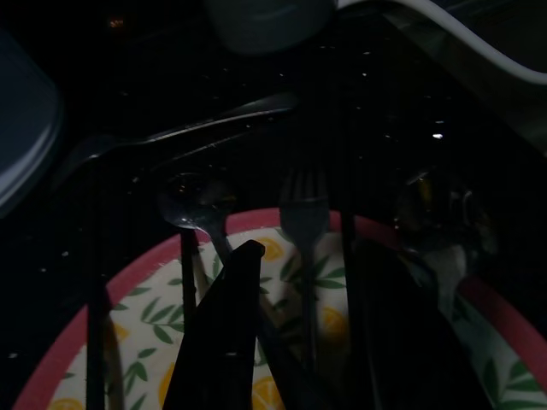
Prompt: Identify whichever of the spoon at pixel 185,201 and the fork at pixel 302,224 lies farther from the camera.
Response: The spoon.

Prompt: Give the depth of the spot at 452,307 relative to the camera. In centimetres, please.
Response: 13.2 cm.

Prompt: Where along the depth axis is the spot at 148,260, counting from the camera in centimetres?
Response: 18.0 cm.

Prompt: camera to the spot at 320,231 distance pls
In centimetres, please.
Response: 16.2 cm.

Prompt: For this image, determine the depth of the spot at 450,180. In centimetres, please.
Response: 17.9 cm.

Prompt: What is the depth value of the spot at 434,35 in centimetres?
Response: 30.5 cm.

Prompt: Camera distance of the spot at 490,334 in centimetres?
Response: 12.4 cm.

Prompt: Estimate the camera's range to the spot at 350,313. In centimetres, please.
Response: 14.3 cm.

